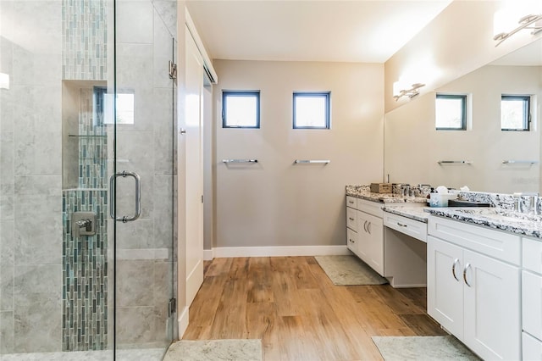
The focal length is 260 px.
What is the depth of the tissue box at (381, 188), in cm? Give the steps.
Opposite edges: (369, 188), (392, 188)
Real size ≈ 28.2 cm
Apparent size = 392 - 369 = 23 px
Distance = focal length × real size / apparent size = 260 × 28.2 / 23 = 318.8 cm
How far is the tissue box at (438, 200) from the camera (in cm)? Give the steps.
Opposite edges: (429, 199), (448, 199)
Real size ≈ 16.3 cm
Apparent size = 448 - 429 = 19 px
Distance = focal length × real size / apparent size = 260 × 16.3 / 19 = 223.1 cm
